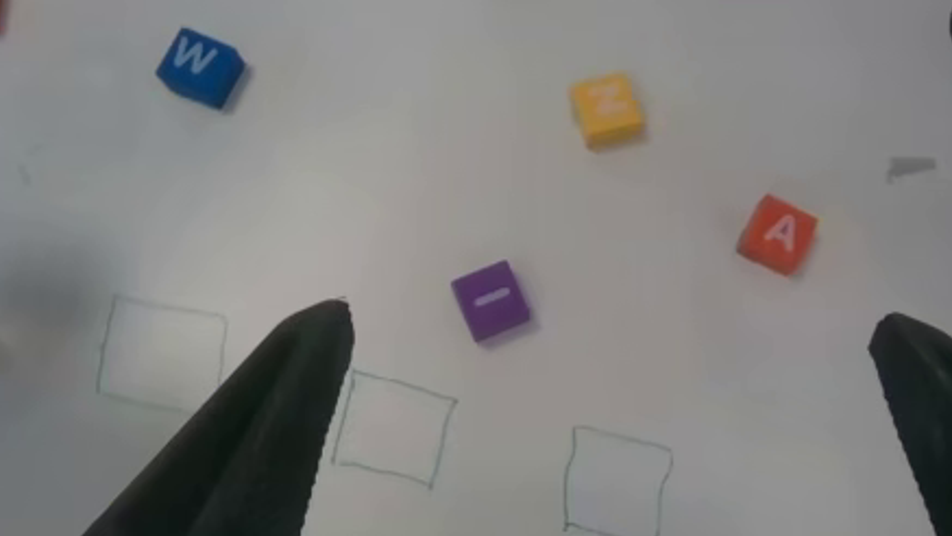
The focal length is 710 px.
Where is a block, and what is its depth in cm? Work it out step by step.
Location: (776, 236)
Edge pixels: (748, 221), (811, 250)
Size in the image = √((811 − 748)² + (250 − 221)²) = 69 px
Real size ≈ 3.5 cm
Distance = focal length × real size / size in the image = 710 × 3.5 / 69 = 36.0 cm
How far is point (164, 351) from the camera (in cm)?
34.1
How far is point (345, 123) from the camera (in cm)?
36.6
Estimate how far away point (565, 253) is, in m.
0.36
